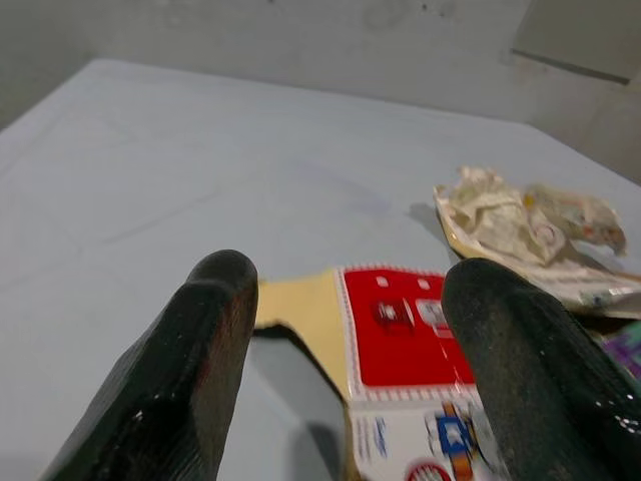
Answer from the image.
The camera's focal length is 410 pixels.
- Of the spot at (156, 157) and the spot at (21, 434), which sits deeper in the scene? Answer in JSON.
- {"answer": "spot at (156, 157)"}
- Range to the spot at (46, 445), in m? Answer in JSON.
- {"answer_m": 0.129}
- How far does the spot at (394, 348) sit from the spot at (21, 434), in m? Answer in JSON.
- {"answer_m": 0.132}
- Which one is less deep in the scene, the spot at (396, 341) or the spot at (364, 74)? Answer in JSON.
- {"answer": "spot at (396, 341)"}
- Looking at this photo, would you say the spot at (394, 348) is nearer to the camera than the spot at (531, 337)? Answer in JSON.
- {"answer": false}
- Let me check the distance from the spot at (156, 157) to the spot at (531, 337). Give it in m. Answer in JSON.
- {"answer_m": 0.327}
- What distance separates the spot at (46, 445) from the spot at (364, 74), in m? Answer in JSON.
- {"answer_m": 0.814}
